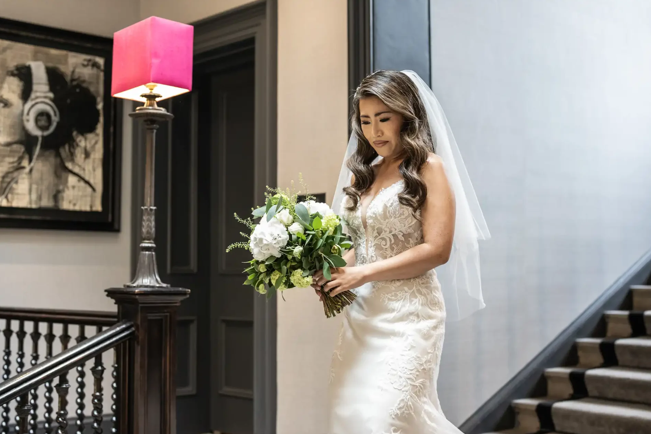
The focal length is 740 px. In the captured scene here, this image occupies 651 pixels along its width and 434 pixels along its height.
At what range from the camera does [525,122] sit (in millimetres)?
4763

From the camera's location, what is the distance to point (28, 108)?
4.93m

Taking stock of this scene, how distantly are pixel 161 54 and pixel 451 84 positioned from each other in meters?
1.68

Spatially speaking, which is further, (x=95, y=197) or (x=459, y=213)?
(x=95, y=197)

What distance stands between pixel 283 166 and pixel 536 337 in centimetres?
198

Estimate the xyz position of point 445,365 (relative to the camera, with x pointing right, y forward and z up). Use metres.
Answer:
(0.65, 4.03, -0.81)

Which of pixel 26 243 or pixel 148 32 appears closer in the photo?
pixel 148 32

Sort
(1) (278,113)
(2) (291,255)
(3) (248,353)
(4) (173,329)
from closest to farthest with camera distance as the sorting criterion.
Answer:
(2) (291,255), (4) (173,329), (1) (278,113), (3) (248,353)

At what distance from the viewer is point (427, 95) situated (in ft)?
9.11

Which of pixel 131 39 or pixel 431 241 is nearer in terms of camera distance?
pixel 431 241

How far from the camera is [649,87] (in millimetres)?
5964

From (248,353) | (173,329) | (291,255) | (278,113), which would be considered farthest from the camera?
(248,353)

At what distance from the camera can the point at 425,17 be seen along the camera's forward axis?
13.3 ft

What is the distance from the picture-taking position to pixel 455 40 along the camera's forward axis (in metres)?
4.27

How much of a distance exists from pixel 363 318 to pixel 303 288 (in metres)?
1.35

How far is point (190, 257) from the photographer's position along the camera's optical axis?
535 centimetres

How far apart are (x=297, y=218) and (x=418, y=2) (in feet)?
6.76

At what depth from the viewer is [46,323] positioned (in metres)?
5.13

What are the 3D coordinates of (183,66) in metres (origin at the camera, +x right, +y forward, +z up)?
(-0.67, 3.49, 0.71)

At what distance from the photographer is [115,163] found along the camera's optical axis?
17.4 feet

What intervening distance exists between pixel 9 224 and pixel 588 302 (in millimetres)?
3955

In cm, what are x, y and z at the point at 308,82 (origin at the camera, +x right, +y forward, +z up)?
(-9, 409, 74)

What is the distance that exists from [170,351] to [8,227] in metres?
2.11
